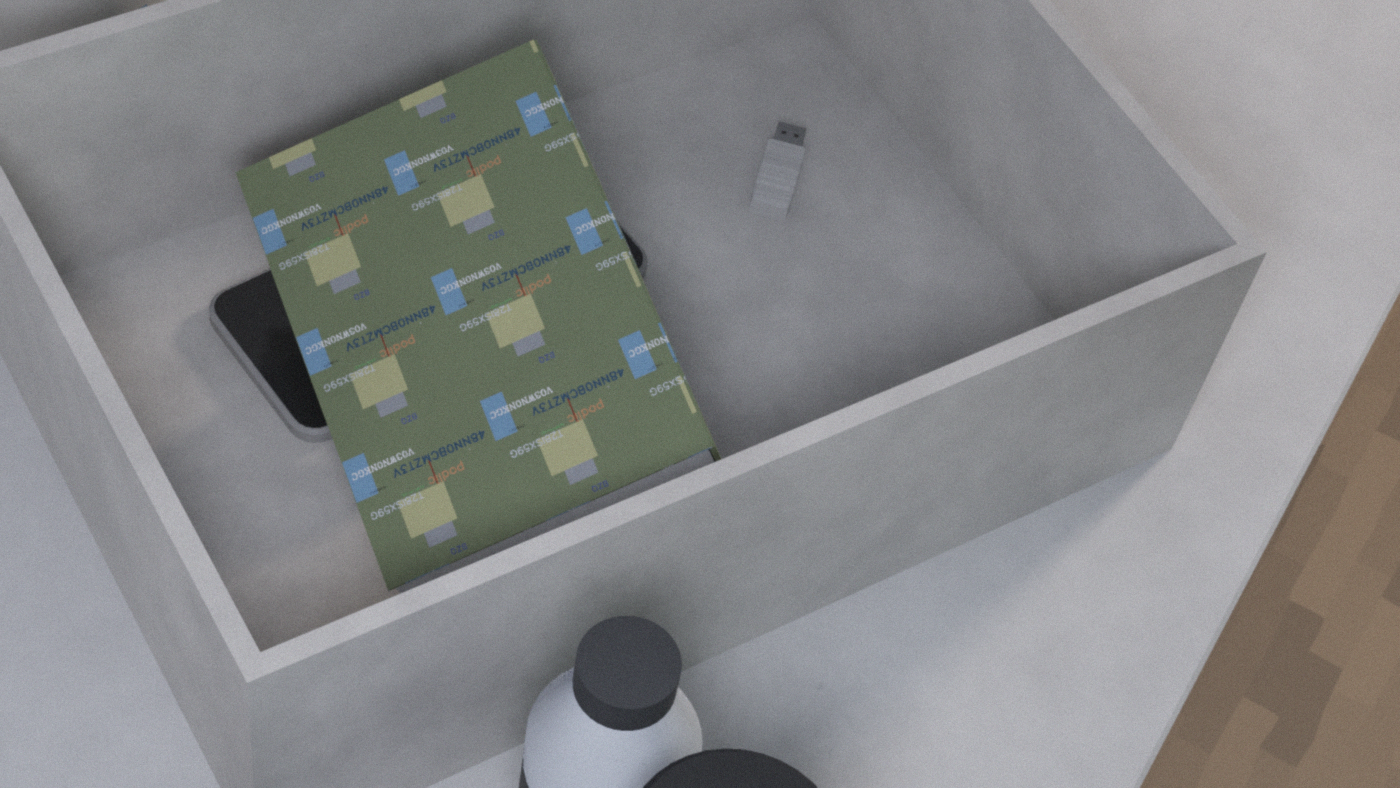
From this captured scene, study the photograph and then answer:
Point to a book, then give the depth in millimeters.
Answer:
[472, 319], 826 millimeters

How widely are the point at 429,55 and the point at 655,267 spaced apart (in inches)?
4.73

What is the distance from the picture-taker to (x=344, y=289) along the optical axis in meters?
0.838

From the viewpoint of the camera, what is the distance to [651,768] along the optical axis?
2.279 ft

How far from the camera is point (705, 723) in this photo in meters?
0.838

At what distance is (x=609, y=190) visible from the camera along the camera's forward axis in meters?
0.973

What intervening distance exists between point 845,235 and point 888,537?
0.542 ft

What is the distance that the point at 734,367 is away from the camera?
0.927 metres

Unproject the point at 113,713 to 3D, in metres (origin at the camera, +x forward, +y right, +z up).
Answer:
(0.814, -0.197, -0.107)

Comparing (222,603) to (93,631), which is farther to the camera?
(93,631)

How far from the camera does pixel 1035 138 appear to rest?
0.926 meters

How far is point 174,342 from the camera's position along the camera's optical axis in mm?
903

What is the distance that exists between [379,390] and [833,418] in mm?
160

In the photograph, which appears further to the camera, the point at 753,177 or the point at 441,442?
the point at 753,177

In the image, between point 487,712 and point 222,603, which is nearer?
point 222,603

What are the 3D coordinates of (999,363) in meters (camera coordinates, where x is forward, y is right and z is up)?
(0.794, 0.098, 0.010)

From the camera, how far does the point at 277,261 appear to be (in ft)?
2.779

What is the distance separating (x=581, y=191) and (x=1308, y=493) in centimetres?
123.3
